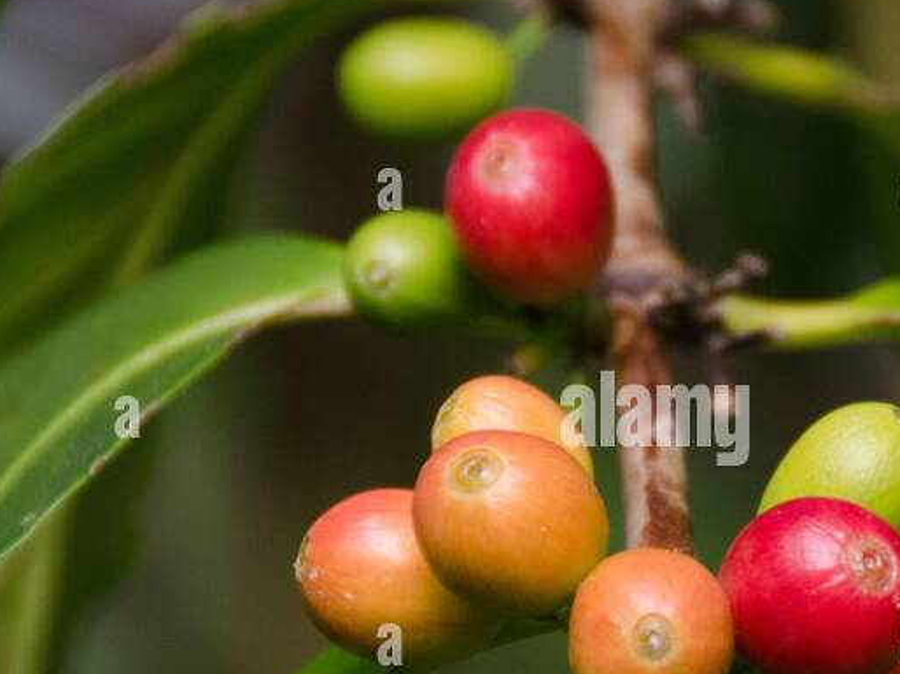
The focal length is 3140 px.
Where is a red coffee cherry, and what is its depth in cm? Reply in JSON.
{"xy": [382, 583], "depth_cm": 21.9}
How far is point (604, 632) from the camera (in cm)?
20.8
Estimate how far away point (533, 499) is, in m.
0.212
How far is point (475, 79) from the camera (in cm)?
28.2
